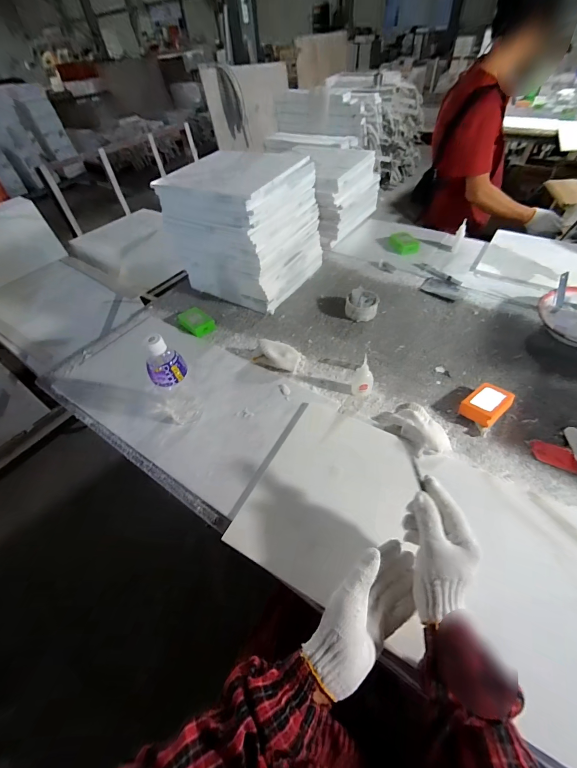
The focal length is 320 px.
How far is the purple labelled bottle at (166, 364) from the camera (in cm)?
54.3
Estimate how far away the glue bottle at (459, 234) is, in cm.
103.3
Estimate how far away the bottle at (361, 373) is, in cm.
65.4
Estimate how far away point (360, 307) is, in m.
0.83
